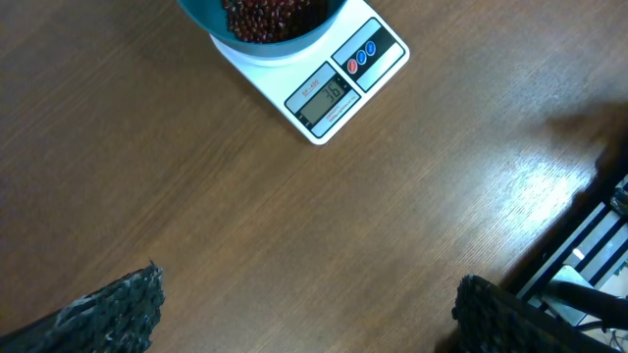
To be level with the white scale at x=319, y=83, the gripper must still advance 11 in.
